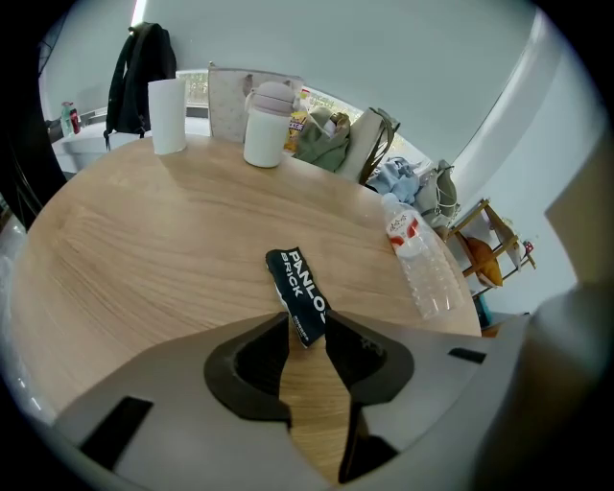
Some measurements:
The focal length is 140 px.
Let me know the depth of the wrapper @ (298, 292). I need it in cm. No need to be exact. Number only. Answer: 12
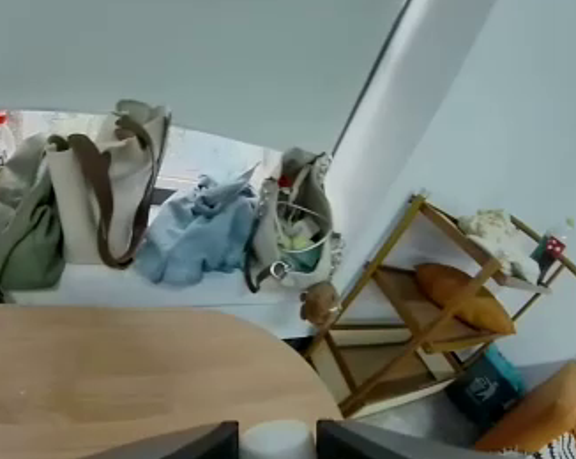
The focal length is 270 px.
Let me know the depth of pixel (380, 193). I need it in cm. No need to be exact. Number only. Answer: 63
